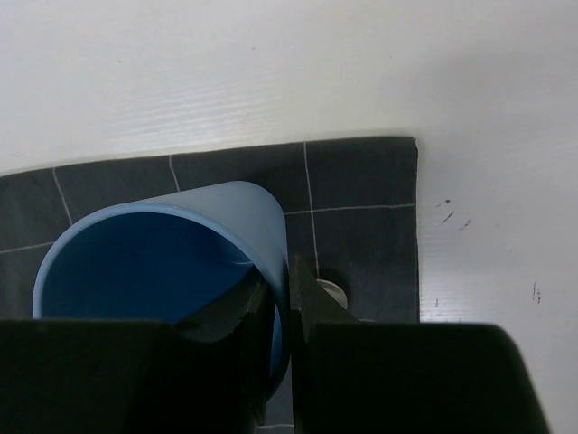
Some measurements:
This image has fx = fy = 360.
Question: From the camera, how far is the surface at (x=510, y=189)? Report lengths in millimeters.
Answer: 250 millimeters

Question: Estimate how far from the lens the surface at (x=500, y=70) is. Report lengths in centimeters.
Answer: 23.7 centimeters

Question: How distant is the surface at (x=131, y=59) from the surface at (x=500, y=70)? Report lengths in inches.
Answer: 10.4 inches

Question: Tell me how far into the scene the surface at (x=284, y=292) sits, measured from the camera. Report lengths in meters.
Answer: 0.097 meters

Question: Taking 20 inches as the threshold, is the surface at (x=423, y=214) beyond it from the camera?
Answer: no

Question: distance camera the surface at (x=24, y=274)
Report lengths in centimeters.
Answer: 29.9 centimeters

